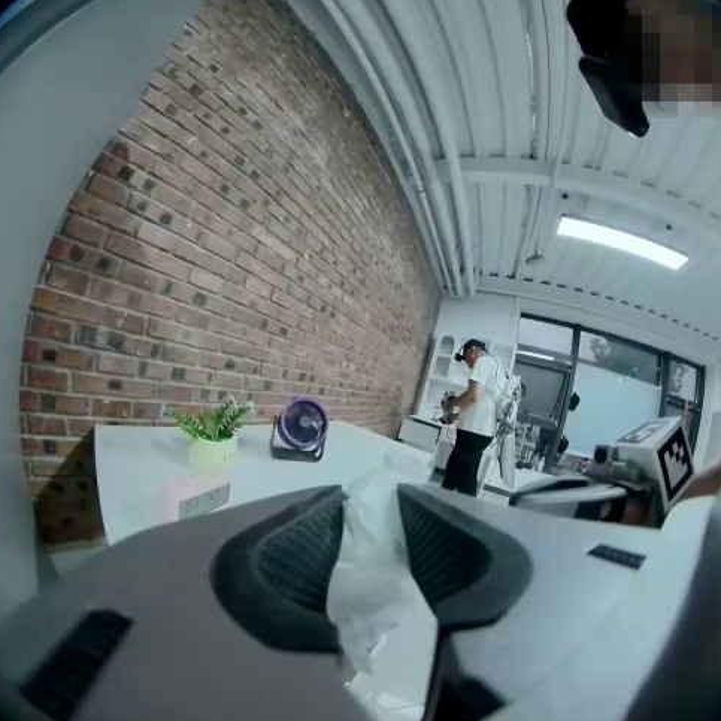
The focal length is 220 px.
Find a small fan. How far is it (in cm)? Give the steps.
Position in the image: (297, 439)
Endpoints: (273, 426), (326, 432)
Size in the image = √((326 − 273)² + (432 − 426)²) = 53 px
Actual size ≈ 16.3 cm
Depth = focal length × actual size ÷ size in the image = 220 × 16.3 ÷ 53 = 67.7 cm
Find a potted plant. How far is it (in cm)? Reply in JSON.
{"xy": [211, 430], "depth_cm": 45.1}
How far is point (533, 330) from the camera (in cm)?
281.7
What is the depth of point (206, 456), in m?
0.425
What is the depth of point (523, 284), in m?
2.581
